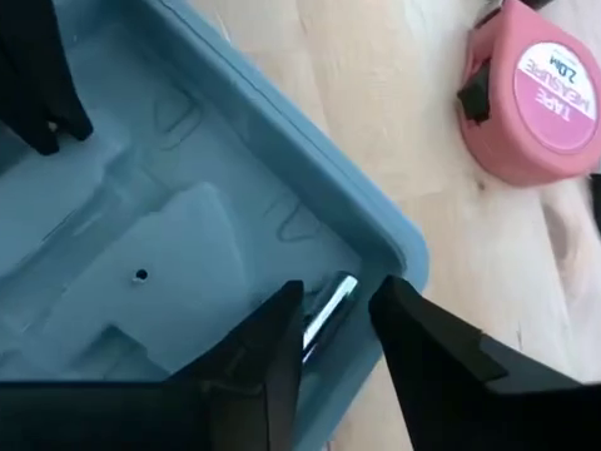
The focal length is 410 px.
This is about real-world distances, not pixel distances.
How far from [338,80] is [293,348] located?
0.303ft

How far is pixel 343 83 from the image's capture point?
5.29 inches

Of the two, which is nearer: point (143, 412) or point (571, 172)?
point (143, 412)

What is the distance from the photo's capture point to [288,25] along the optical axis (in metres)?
0.129

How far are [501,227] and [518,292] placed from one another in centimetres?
2.6

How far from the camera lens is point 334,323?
112 mm

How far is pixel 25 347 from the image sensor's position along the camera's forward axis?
0.103 metres

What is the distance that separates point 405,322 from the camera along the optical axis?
0.276ft

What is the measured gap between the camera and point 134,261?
0.366 ft

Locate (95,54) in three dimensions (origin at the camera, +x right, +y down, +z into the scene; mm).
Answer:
(-58, -48, 114)

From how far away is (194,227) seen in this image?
117 millimetres

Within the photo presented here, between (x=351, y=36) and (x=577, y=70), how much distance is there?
0.085 m

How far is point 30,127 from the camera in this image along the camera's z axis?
94mm

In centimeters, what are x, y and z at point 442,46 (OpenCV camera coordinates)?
(5.3, -6.7, 15.0)

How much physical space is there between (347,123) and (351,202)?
0.036 metres

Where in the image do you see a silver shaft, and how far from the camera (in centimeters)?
(334, 298), 11.3 centimeters

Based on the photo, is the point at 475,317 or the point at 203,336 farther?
the point at 475,317

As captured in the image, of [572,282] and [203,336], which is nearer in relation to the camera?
[203,336]
